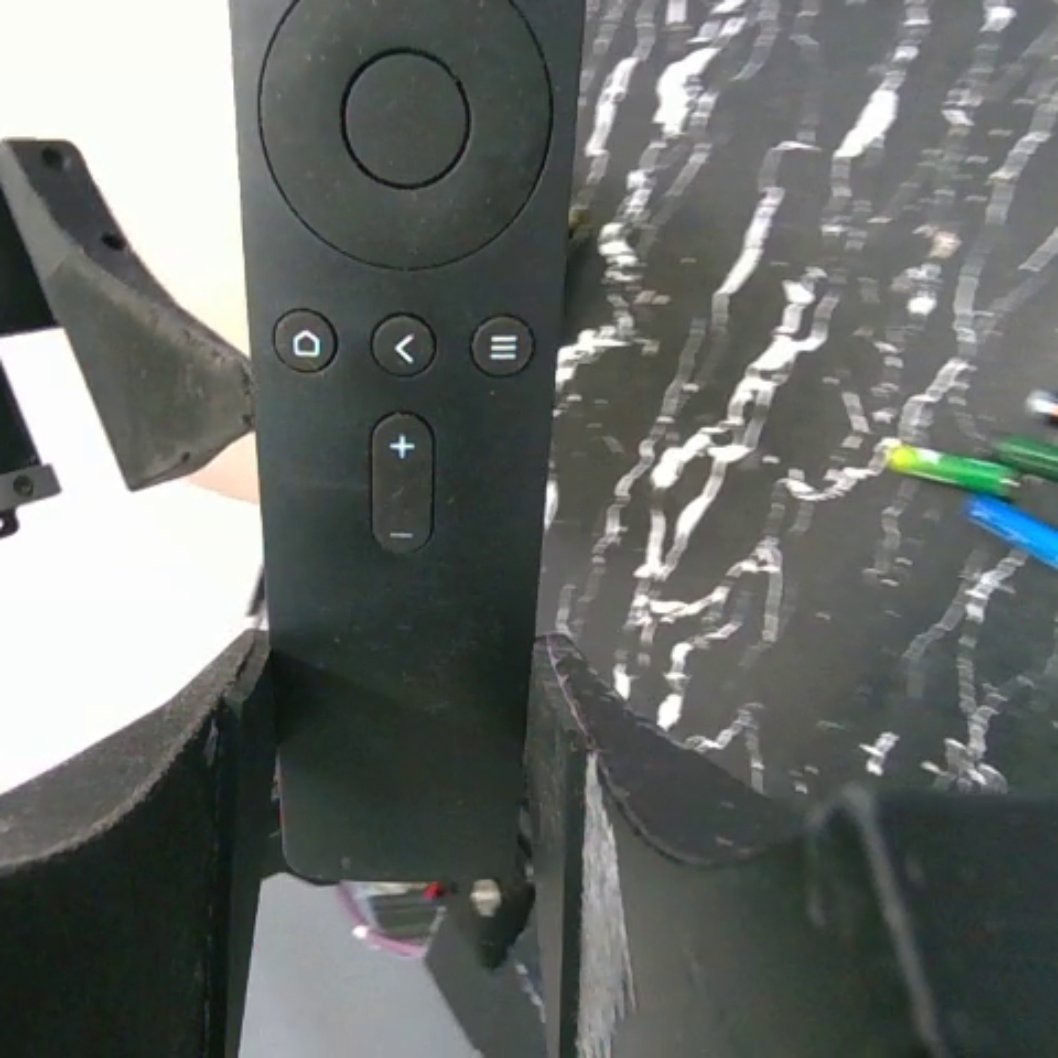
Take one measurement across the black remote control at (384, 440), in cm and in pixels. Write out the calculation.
Real span ≈ 3.6 cm
Edge pixels: (258, 440), (547, 440)
Span in pixels = 547 - 258 = 289 px
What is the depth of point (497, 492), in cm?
12.2
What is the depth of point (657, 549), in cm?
44.3
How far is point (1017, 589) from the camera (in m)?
0.307
